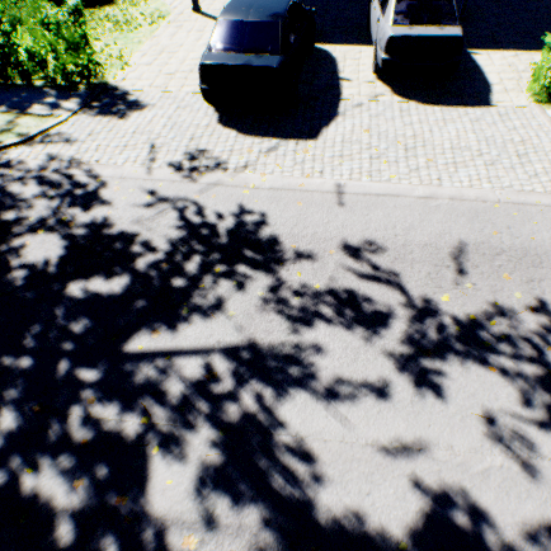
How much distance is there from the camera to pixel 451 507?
3.67 metres

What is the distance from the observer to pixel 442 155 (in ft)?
25.4

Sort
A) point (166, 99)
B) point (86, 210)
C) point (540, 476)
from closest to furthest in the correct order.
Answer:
point (540, 476) → point (86, 210) → point (166, 99)

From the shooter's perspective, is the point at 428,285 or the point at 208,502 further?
the point at 428,285

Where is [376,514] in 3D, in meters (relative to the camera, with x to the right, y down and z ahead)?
(0.97, 2.29, 3.68)

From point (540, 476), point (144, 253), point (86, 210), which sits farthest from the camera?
point (86, 210)

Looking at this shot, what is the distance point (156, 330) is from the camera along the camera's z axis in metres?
5.32

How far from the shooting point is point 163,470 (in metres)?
4.12

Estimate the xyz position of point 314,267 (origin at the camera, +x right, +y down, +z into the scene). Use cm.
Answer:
(58, -10, 595)

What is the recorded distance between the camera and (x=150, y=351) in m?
5.12

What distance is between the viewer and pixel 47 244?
6575mm

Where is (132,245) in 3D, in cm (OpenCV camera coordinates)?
(-218, -43, 646)

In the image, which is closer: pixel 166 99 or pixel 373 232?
pixel 373 232

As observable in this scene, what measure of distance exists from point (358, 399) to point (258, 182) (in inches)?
174

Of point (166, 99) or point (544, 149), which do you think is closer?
point (544, 149)

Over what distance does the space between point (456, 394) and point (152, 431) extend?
3.42 m

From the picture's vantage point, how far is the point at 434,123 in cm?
859

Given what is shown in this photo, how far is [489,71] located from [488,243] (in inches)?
264

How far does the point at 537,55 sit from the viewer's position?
1096cm

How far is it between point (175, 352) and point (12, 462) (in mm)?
1956

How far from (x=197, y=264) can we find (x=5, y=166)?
4.76 metres

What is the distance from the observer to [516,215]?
21.3 feet

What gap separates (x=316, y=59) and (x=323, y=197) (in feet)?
20.0
